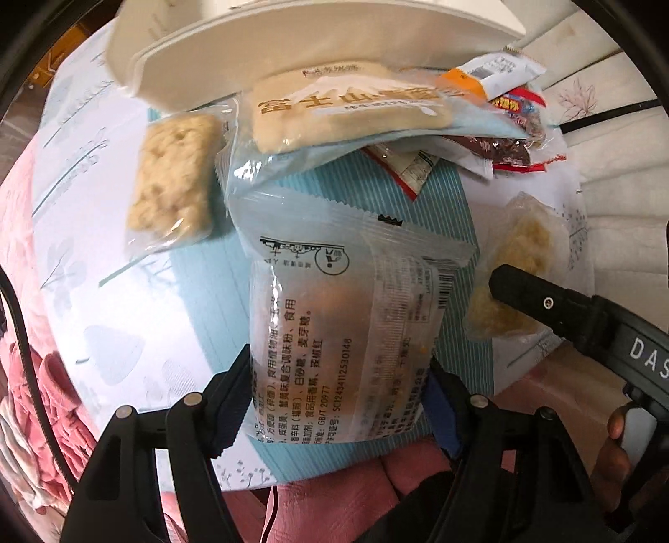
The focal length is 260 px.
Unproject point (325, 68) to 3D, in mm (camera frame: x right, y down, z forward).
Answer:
(-4, -132, 118)

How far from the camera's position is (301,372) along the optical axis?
8.9 cm

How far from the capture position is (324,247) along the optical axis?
86 millimetres

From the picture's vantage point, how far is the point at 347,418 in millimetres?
95

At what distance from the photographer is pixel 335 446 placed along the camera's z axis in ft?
0.590

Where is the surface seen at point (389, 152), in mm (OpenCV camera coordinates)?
(36, -83, 146)

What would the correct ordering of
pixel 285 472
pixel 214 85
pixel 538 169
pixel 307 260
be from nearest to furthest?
1. pixel 307 260
2. pixel 214 85
3. pixel 538 169
4. pixel 285 472

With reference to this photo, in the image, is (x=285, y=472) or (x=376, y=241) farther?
(x=285, y=472)

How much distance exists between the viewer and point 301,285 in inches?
3.32

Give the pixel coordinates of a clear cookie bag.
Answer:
(522, 250)

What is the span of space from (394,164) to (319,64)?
3.30 inches

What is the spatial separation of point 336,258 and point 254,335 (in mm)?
40

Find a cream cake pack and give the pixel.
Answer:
(351,111)

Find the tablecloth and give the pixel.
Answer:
[84, 200]

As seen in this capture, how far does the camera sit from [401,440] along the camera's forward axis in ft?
0.593

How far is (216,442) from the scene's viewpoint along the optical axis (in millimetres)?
63

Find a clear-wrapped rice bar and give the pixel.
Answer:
(173, 178)

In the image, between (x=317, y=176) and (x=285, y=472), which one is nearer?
(x=317, y=176)

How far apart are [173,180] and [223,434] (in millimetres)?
135

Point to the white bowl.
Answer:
(292, 37)

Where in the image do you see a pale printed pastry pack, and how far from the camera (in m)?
[343,334], 0.090 m

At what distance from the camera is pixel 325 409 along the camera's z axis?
0.304ft

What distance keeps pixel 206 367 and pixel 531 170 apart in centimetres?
30.1
